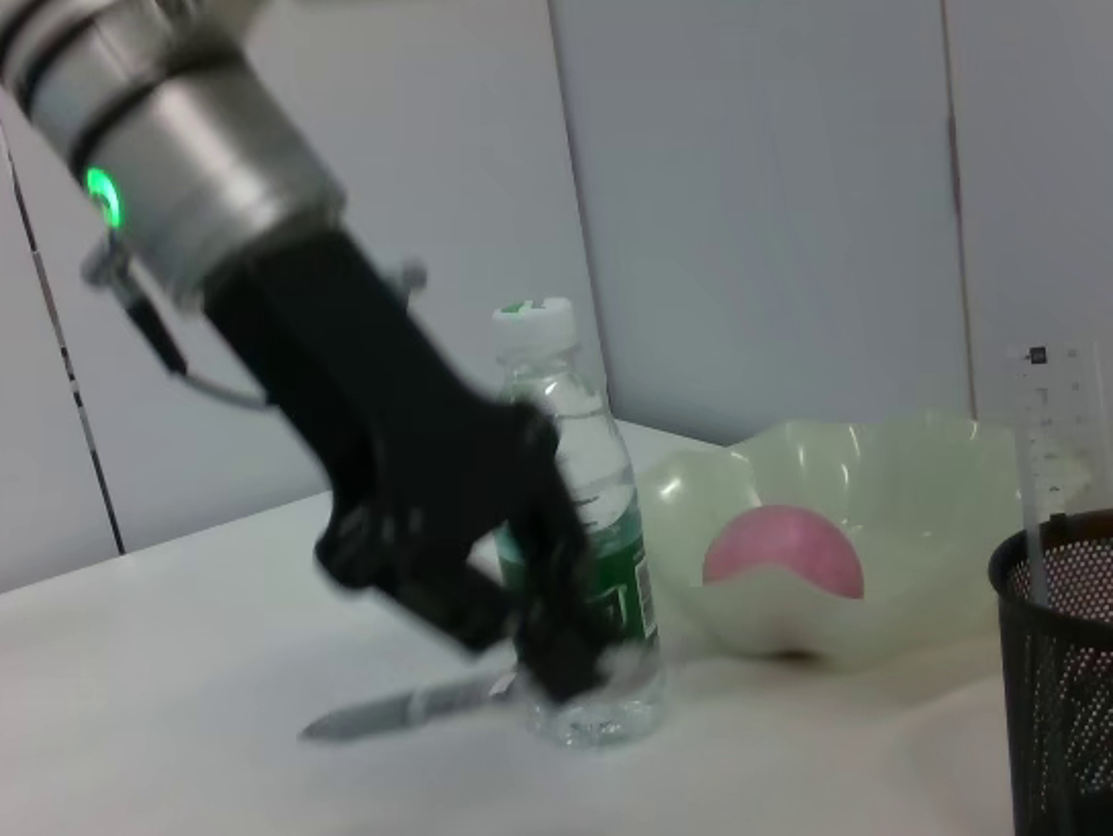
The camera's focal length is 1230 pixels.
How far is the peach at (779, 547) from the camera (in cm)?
51.5
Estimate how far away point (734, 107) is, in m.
0.767
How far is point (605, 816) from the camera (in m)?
0.452
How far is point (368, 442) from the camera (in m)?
0.340
